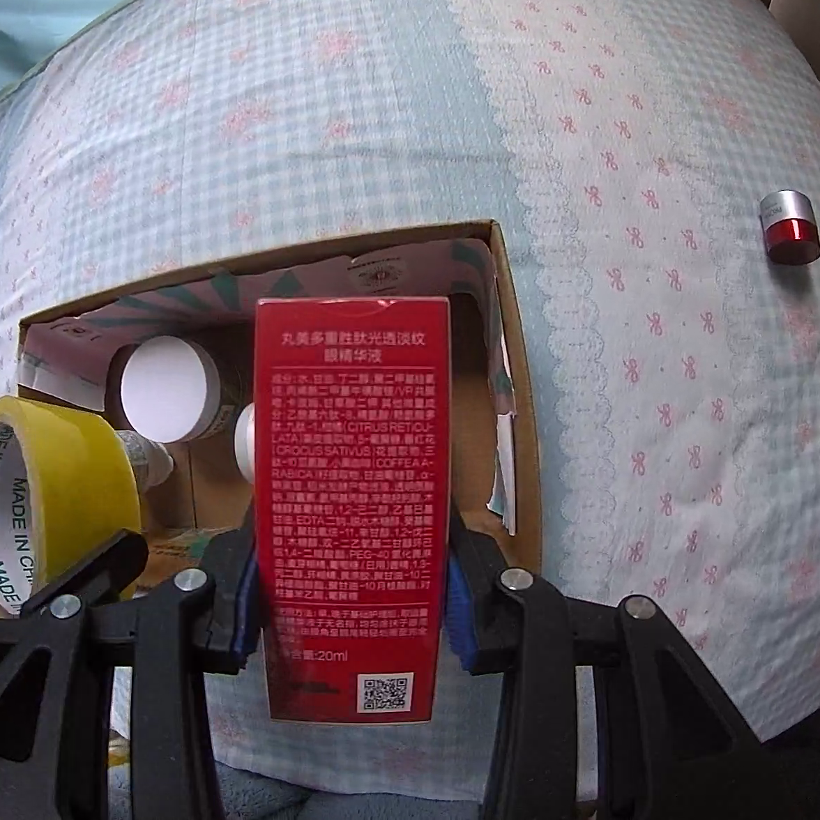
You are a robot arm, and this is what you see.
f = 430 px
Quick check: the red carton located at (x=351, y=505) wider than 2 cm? Yes.
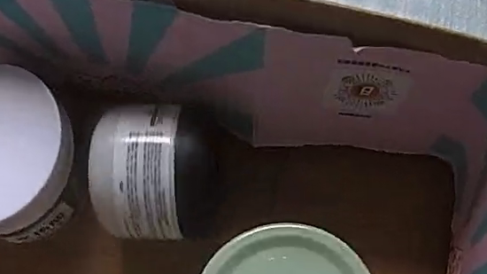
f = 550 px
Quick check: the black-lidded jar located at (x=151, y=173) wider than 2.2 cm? Yes.
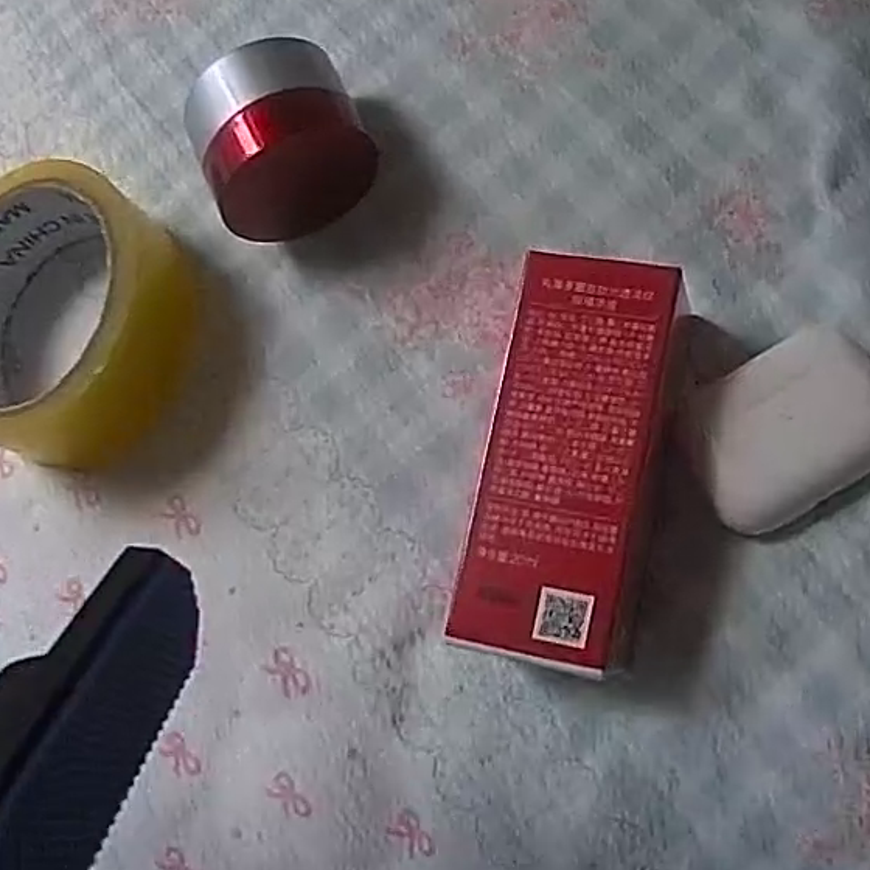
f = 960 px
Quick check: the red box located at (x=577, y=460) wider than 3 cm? Yes.
